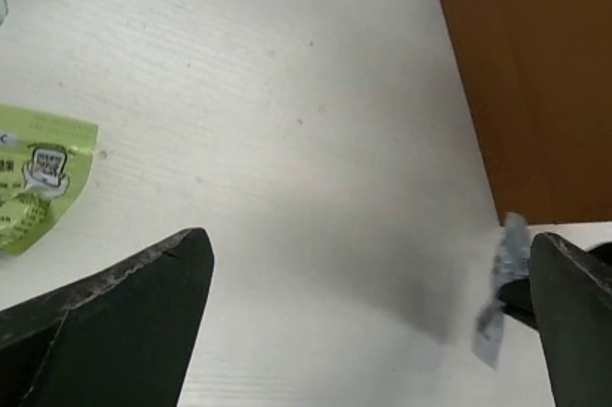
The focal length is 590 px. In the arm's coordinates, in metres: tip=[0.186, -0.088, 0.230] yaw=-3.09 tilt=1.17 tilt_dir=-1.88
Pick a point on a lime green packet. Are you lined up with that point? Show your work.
Lime green packet: at (5, 168)
Where the gripper would land if lowered straight down: (125, 255)
Gap right in the picture ≈ -0.062 m
Gap up in the picture ≈ 0.039 m
Picture right, in the arm's axes = (cos(yaw), sin(yaw)) = (cos(-3.09), sin(-3.09)) = (-0.999, -0.052)
Picture up, in the arm's axes = (-sin(yaw), cos(yaw)) = (0.052, -0.999)
Move = gap right × picture right + gap up × picture up = -0.062 × (-0.999, -0.052) + 0.039 × (0.052, -0.999) = (0.064, -0.036) m
New position = tip + move = (0.186, -0.088) + (0.064, -0.036) = (0.250, -0.124) m
Distance to move = √(0.064² + (-0.036)²) = 0.073 m
Lined up (within 0.02 m)? 0.073 ≥ 0.02, so no
